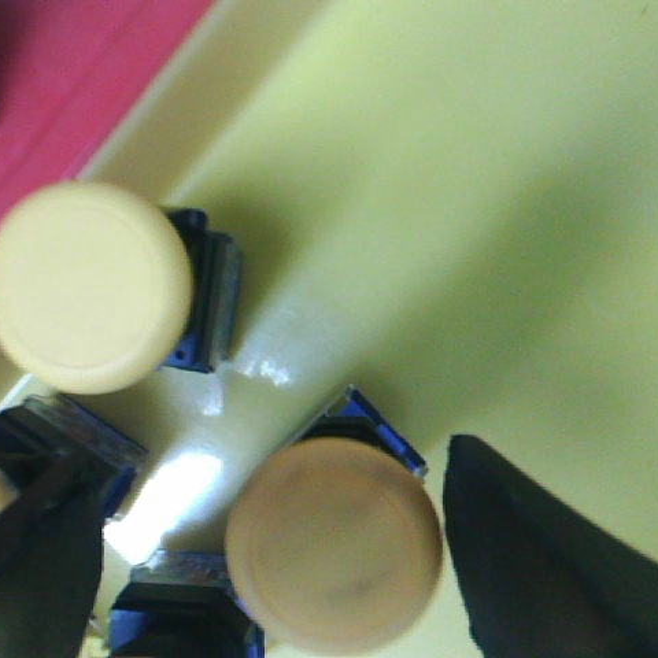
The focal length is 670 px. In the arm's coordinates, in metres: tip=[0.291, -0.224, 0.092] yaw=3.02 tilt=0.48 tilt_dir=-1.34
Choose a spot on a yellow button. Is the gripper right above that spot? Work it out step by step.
Yellow button: at (87, 277)
Where the gripper would land: (277, 497)
Gap right in the picture ~ -0.033 m
Gap up in the picture ~ 0.040 m
Picture right, in the arm's axes = (cos(yaw), sin(yaw)) = (cos(3.02), sin(3.02)) = (-0.993, 0.121)
Picture up, in the arm's axes = (-sin(yaw), cos(yaw)) = (-0.121, -0.993)
Move = gap right * picture right + gap up * picture up = -0.033 * (-0.993, 0.121) + 0.040 * (-0.121, -0.993) = (0.028, -0.044) m
Target = tip + move = (0.291, -0.224) + (0.028, -0.044) = (0.319, -0.268) m
Distance to move = sqrt(0.028**2 + (-0.044)**2) = 0.052 m
Lined up (within 0.02 m)? 0.052 >= 0.02, so no
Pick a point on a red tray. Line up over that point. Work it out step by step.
Red tray: at (71, 65)
Where the gripper would land: (277, 497)
Gap right in the picture ~ -0.068 m
Gap up in the picture ~ 0.114 m
Picture right, in the arm's axes = (cos(yaw), sin(yaw)) = (cos(3.02), sin(3.02)) = (-0.993, 0.121)
Picture up, in the arm's axes = (-sin(yaw), cos(yaw)) = (-0.121, -0.993)
Move = gap right * picture right + gap up * picture up = -0.068 * (-0.993, 0.121) + 0.114 * (-0.121, -0.993) = (0.054, -0.121) m
Target = tip + move = (0.291, -0.224) + (0.054, -0.121) = (0.345, -0.345) m
Distance to move = sqrt(0.054**2 + (-0.121)**2) = 0.133 m
Lined up before moving (within 0.02 m)? 0.133 >= 0.02, so no
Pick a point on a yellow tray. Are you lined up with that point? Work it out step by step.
Yellow tray: at (458, 188)
Where the gripper would land: (277, 497)
Gap right in the picture ~ 0.041 m
Gap up in the picture ~ 0.070 m
Picture right, in the arm's axes = (cos(yaw), sin(yaw)) = (cos(3.02), sin(3.02)) = (-0.993, 0.121)
Picture up, in the arm's axes = (-sin(yaw), cos(yaw)) = (-0.121, -0.993)
Move = gap right * picture right + gap up * picture up = 0.041 * (-0.993, 0.121) + 0.070 * (-0.121, -0.993) = (-0.049, -0.065) m
Target = tip + move = (0.291, -0.224) + (-0.049, -0.065) = (0.242, -0.289) m
Distance to move = sqrt((-0.049)**2 + (-0.065)**2) = 0.081 m
Lined up (within 0.02 m)? 0.081 >= 0.02, so no
